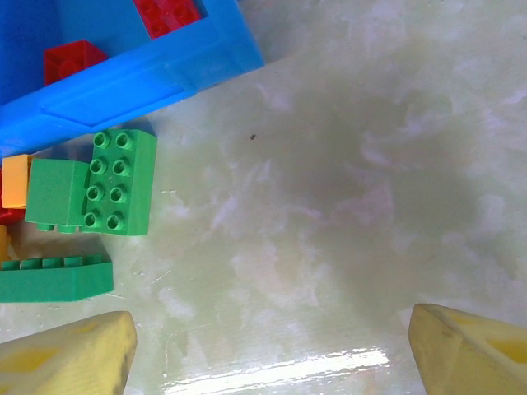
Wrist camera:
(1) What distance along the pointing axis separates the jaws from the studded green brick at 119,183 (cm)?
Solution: About 10.5 cm
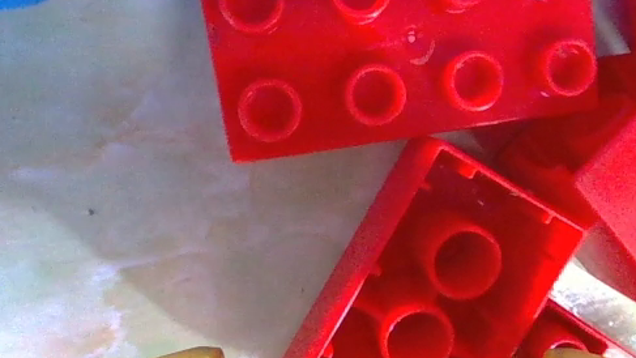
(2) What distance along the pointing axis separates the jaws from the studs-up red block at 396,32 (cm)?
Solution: About 1.3 cm
